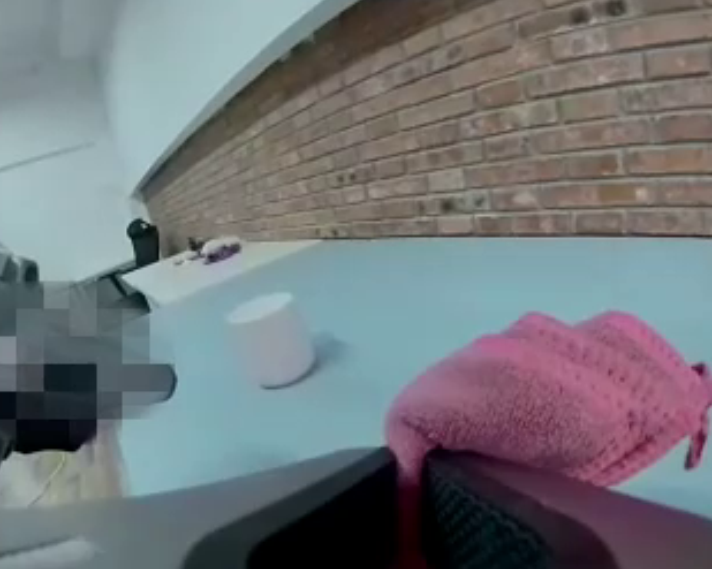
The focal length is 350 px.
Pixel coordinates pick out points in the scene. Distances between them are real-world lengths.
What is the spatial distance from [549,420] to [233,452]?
1.015ft

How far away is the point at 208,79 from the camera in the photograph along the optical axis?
1.298 meters

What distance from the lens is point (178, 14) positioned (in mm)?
1329

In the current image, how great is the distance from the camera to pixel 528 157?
639 mm

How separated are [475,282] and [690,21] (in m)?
0.584

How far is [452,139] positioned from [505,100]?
16.0 cm

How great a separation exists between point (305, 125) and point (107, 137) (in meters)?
3.559

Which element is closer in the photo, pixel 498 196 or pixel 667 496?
pixel 667 496

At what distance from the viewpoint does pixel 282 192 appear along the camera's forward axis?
1412 mm

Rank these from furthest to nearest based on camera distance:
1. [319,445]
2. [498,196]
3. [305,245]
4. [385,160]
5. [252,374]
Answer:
[305,245] → [385,160] → [498,196] → [252,374] → [319,445]

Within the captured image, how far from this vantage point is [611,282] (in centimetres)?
40.3

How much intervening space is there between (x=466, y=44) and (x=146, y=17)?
2.119 meters

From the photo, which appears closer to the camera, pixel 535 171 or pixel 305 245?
pixel 535 171

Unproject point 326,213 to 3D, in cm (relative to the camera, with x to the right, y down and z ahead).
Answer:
(-11.0, -25.5, 123.8)

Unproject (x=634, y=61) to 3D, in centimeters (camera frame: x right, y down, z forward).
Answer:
(46.4, -39.1, 41.6)

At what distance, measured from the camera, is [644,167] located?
473 millimetres

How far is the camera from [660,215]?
1.572 ft

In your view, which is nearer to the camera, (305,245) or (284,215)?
(305,245)

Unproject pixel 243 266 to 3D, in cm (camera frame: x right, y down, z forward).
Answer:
(-40.1, -6.4, 122.9)

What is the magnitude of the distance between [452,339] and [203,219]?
230.9cm

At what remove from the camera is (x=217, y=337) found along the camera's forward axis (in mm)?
619

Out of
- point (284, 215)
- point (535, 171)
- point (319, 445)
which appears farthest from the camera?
point (284, 215)

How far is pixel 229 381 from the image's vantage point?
454mm
